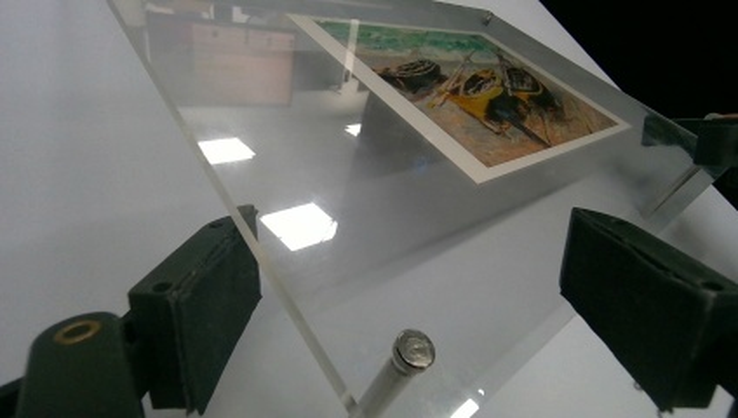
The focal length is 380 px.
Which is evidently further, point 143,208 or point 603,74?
point 603,74

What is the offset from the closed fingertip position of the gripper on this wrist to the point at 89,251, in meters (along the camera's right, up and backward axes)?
(-0.097, -0.007, -0.003)

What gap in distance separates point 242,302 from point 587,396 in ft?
0.547

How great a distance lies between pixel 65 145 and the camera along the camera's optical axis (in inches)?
5.12

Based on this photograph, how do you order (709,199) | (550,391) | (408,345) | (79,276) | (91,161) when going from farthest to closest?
1. (709,199)
2. (550,391)
3. (91,161)
4. (79,276)
5. (408,345)

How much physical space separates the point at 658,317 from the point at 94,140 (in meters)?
0.172

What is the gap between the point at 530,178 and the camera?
0.162 m

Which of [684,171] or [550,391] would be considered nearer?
[550,391]

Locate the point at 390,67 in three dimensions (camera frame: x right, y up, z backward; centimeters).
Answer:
(1.2, 6.9, -18.5)

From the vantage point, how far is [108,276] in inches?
4.50

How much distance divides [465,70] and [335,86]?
0.090 metres

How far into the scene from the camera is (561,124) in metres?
0.197

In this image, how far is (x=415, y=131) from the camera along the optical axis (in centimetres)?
15.1

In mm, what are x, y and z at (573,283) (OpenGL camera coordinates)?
(49, -18, -89)

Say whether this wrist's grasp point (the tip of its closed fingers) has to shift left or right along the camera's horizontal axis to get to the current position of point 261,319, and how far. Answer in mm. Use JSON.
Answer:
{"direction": "left", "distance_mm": 46}

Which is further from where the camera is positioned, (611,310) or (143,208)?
(143,208)

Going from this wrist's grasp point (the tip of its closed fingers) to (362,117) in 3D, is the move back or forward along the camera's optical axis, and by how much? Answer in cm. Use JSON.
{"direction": "forward", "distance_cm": 3.2}

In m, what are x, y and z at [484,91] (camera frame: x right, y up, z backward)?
(0.062, 0.061, -0.197)

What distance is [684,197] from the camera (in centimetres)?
20.8

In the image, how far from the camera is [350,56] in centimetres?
18.2

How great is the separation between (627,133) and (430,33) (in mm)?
134

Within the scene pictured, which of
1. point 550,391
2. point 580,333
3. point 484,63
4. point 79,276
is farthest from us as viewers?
point 484,63

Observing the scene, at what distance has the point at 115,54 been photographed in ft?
0.527

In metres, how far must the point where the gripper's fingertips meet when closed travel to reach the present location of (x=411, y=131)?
0.054

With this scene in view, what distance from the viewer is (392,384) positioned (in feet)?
0.209

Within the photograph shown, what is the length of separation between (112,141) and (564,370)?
0.699 feet

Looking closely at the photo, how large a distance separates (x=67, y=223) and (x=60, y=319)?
31mm
